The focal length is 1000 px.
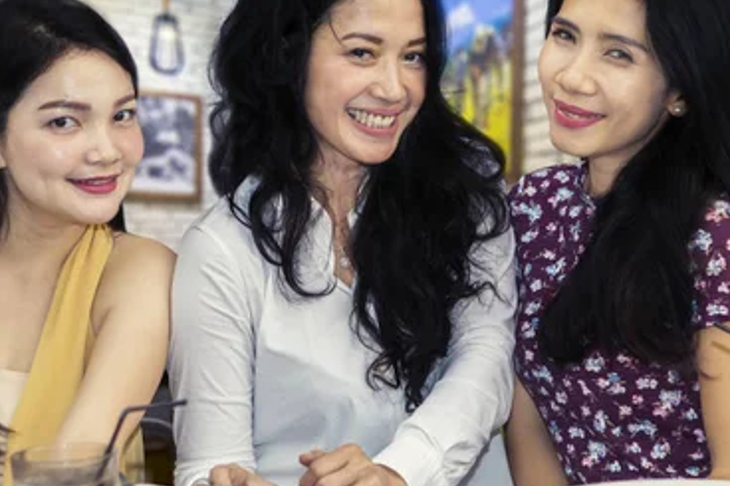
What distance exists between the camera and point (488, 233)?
1.80 metres

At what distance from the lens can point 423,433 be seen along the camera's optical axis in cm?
152

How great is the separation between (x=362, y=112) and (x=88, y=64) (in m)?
0.45

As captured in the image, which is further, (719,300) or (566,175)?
(566,175)

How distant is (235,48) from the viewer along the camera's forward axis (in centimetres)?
181

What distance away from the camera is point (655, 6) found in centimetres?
155

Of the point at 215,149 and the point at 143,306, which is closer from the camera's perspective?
the point at 143,306

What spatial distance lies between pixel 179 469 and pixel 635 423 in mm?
731

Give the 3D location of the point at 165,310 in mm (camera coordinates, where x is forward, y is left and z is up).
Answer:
(1611, 322, -109)

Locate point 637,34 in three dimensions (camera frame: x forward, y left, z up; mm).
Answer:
(1570, -429, 327)

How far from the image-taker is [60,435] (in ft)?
4.83

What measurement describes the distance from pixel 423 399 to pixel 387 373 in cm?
8

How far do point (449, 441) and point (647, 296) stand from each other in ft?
1.22

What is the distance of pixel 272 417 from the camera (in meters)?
1.67

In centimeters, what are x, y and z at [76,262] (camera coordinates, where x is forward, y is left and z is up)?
(169, 49, -3)

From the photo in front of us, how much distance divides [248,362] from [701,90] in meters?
0.84

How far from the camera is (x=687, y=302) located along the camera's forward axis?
59.2 inches

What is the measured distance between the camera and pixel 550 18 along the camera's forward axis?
1788mm

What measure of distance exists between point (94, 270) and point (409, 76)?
2.05 ft

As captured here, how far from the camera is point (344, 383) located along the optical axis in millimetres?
1656
